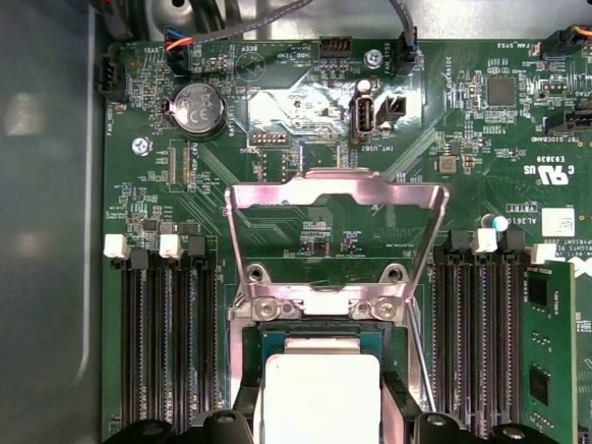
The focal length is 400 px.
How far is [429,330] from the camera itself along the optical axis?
6.27 inches

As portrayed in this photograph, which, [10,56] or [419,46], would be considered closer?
[10,56]

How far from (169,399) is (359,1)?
188 mm

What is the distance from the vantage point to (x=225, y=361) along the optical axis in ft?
0.526

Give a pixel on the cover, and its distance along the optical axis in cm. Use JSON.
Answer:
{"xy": [336, 188], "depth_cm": 10.8}

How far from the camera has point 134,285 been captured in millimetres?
159

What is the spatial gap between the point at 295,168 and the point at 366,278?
53 millimetres

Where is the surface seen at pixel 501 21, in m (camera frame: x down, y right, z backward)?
(-0.089, 0.092, -0.179)

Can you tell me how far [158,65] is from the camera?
0.165m

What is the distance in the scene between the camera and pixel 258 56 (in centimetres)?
16.5

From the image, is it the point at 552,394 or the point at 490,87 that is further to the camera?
the point at 490,87

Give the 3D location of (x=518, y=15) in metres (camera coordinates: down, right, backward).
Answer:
(-0.092, 0.099, -0.179)

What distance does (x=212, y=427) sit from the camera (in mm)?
99

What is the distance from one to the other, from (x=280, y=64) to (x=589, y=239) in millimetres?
144

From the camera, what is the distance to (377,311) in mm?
155

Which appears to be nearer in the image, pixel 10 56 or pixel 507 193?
pixel 10 56

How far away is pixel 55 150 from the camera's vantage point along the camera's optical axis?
138 mm

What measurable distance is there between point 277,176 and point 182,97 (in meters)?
0.049
